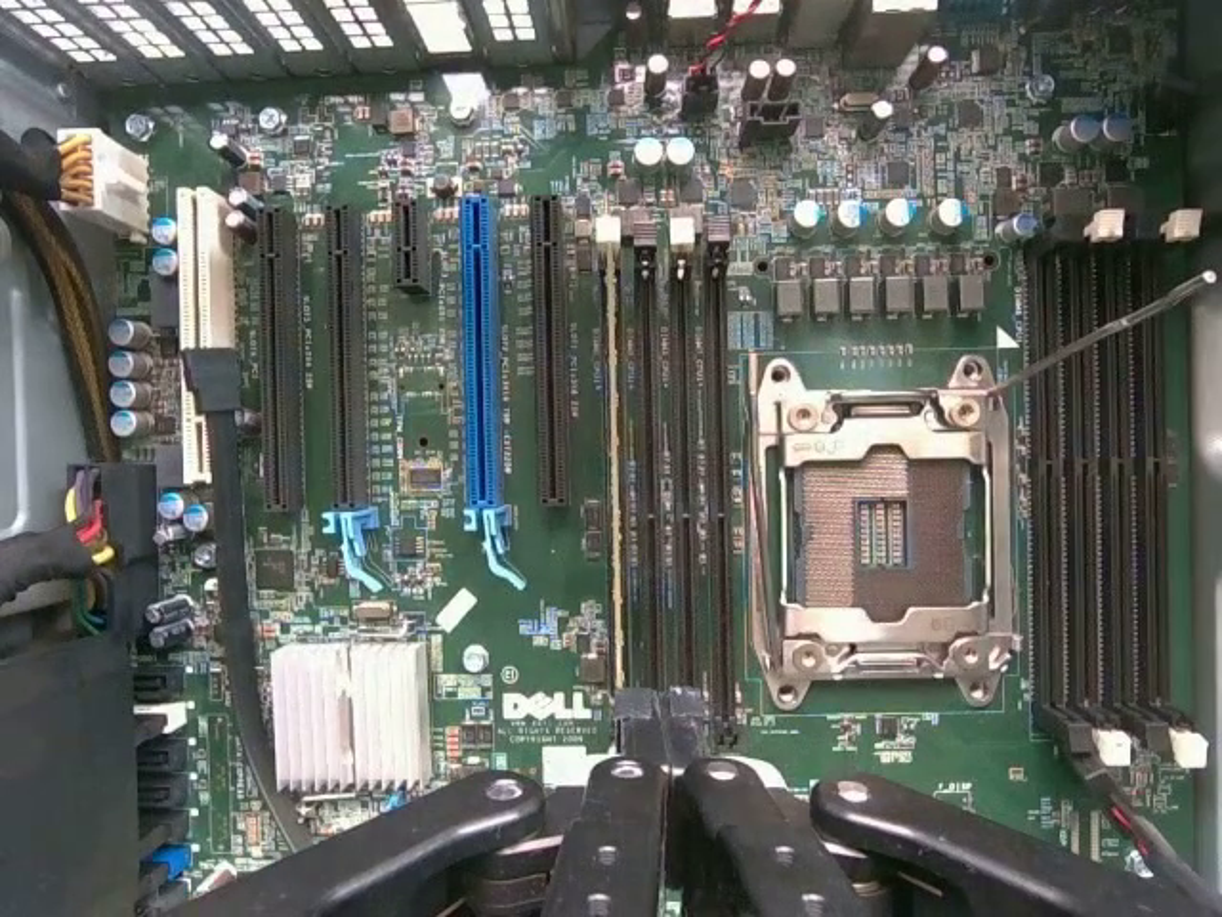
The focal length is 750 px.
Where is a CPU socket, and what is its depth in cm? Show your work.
Pixel: (881, 562)
Endpoints: (880, 392), (885, 678)
Apparent size = sqrt((885 - 880)^2 + (678 - 392)^2) = 286 px
True size ≈ 8.3 cm
Depth = focal length * true size / apparent size = 750 * 8.3 / 286 = 21.8 cm
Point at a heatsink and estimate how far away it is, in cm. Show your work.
Pixel: (350, 702)
Endpoints: (273, 719), (429, 713)
Apparent size = sqrt((429 - 273)^2 + (719 - 713)^2) = 156 px
True size ≈ 4.6 cm
Depth = focal length * true size / apparent size = 750 * 4.6 / 156 = 22.1 cm
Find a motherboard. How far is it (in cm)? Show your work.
Pixel: (728, 247)
Endpoints: (134, 458), (1186, 432)
Apparent size = sqrt((1186 - 134)^2 + (458 - 432)^2) = 1052 px
True size ≈ 31.6 cm
Depth = focal length * true size / apparent size = 750 * 31.6 / 1052 = 22.5 cm
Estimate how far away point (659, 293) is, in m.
0.22
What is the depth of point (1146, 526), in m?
0.21
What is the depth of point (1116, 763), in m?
0.20
